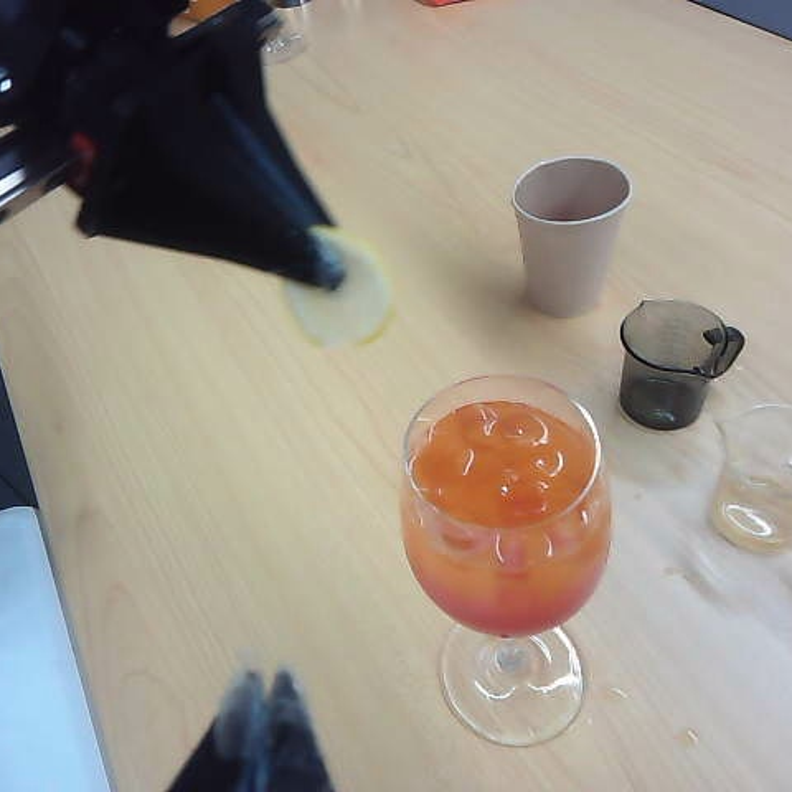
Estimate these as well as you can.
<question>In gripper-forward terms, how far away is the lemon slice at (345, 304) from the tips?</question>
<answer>168 mm</answer>
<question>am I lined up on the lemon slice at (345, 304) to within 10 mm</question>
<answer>no</answer>
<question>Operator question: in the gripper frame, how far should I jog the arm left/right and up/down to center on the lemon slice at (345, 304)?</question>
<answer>7 mm to the right / 24 mm down</answer>
